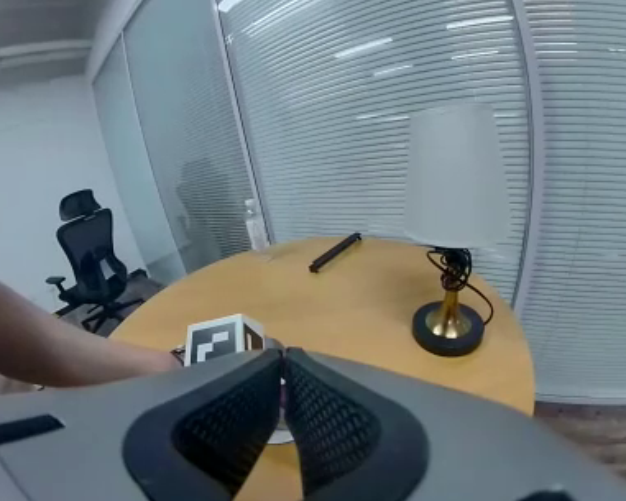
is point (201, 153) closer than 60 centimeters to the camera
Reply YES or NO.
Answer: NO.
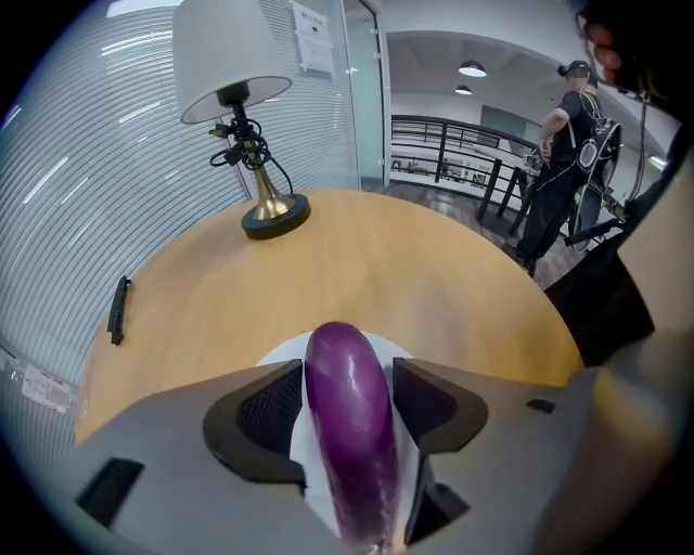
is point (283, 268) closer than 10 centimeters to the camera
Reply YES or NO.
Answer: NO.
